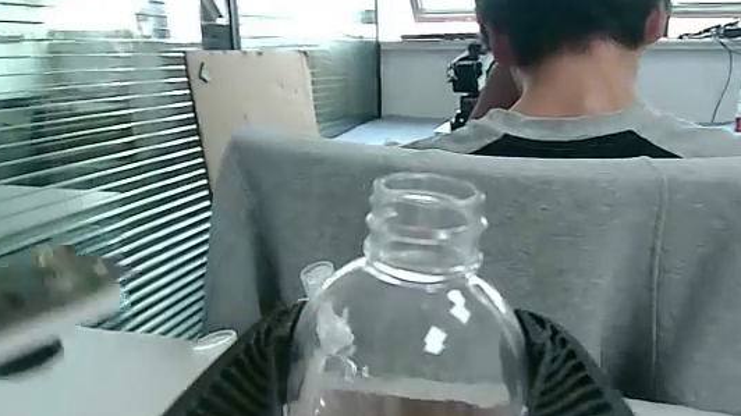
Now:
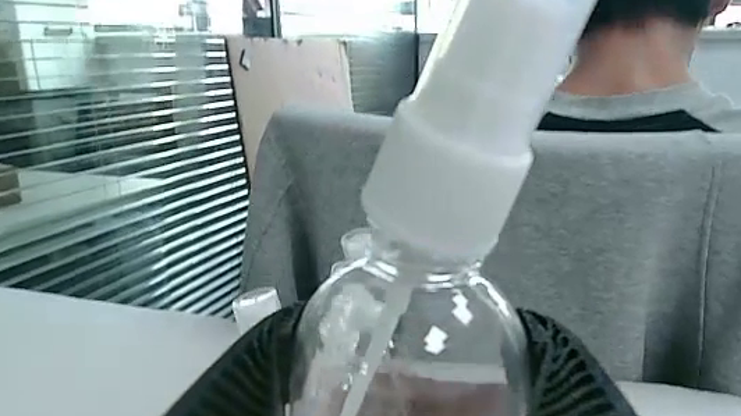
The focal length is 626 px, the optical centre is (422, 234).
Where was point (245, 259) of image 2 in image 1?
[208, 278]
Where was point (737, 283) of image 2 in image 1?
[686, 300]
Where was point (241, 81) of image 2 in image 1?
[201, 94]
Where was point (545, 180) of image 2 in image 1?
[503, 205]
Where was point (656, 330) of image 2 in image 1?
[612, 346]
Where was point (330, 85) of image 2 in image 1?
[292, 96]
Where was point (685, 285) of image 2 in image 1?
[638, 302]
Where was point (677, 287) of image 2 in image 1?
[631, 304]
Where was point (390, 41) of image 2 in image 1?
[352, 49]
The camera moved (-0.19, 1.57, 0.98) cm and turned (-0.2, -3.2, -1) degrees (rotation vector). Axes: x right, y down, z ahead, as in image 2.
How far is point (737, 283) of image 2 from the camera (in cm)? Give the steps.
Same point in image 1: (686, 300)
Lens distortion: small
With the camera's turn undone = (686, 300) rotated by (0.2, 3.2, 1) degrees = (727, 304)
Parallax in y = 304 − 283 = 21 px
Pixels from centre = 304 − 234 = 70 px
Depth = (focal length × move down − pixels from centre × move ahead) / parallax = (626 × 1.57 − 70 × 0.98) / 21 = (982.82 − 68.6) / 21 = 914.22 / 21 = 43.5 cm
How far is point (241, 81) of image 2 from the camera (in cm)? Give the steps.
Same point in image 1: (201, 94)
Lens distortion: small
With the camera's turn undone = (201, 94) rotated by (0.2, 3.2, 1) degrees = (242, 91)
Parallax in y = 91 − 81 = 10 px
Pixels from centre = 91 − 234 = -143 px
Depth = (focal length × move down − pixels from centre × move ahead) / parallax = (626 × 1.57 − (-143) × 0.98) / 10 = (982.82 − (-140.14)) / 10 = 1122.96 / 10 = 112.3 cm
